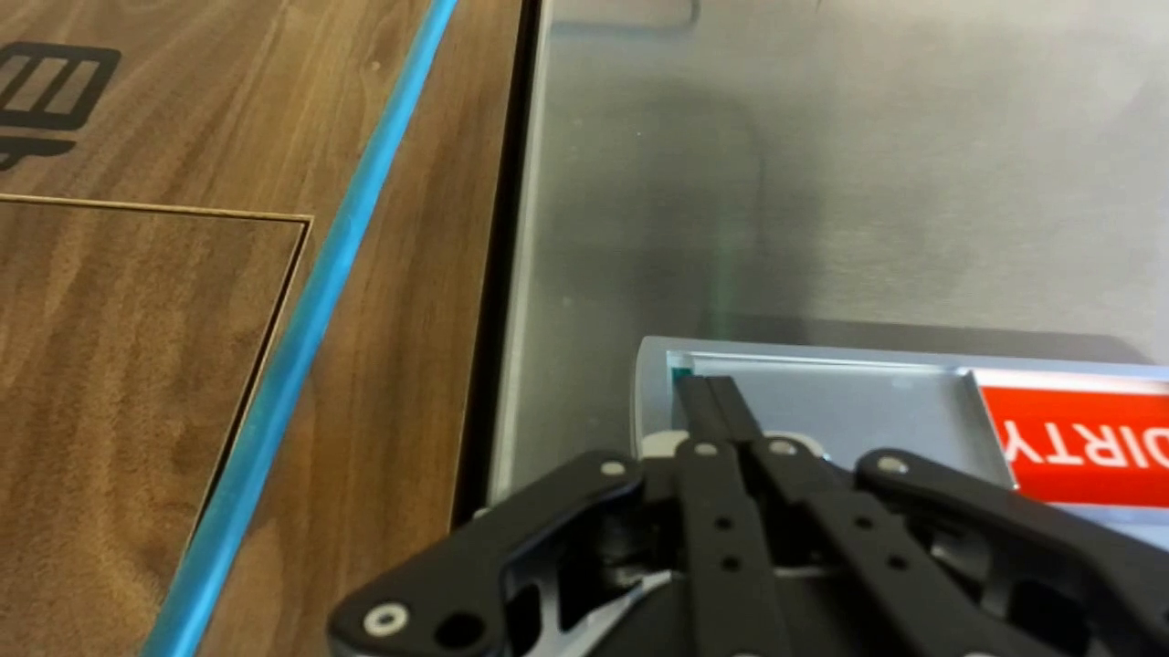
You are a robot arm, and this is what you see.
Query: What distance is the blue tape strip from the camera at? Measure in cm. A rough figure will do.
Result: 13 cm
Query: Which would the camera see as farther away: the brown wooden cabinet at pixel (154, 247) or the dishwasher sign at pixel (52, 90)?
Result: the dishwasher sign
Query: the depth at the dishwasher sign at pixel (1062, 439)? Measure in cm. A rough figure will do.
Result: 19 cm
